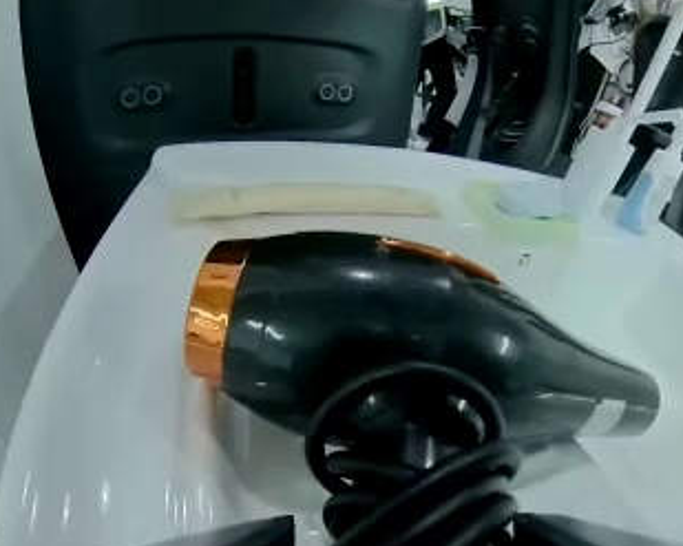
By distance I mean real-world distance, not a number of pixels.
Judging from the image, how far is the point at (507, 231) from the point at (144, 460)?
~33.0 cm
What's the depth of the point at (507, 231) in this frame?
~30.8 cm
Depth estimate for the point at (144, 460), please.
~10.0 cm
quick q: the point at (153, 275) under 7.3 cm from the cam? Yes or no?
no
Give me the depth of the point at (290, 116).
~44.3 cm
Tell me: the point at (306, 275) or the point at (620, 226), which is nearer the camera?
the point at (306, 275)
What's the camera's distance to the point at (140, 173)?
~40.6 cm
